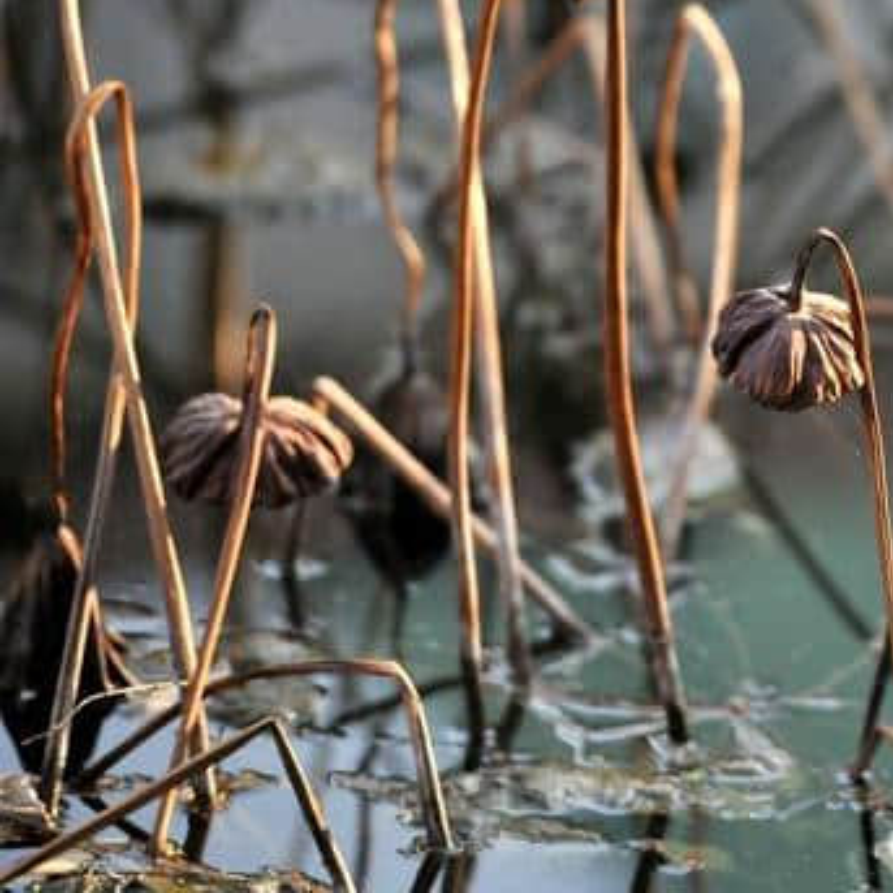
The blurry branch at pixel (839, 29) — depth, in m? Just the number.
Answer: 3.376
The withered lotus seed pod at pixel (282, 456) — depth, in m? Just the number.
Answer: 2.042
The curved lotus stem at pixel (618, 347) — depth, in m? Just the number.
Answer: 2.120
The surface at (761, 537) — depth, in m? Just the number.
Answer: 2.611
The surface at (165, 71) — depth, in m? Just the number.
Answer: 3.307
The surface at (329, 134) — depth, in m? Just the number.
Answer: 3.215
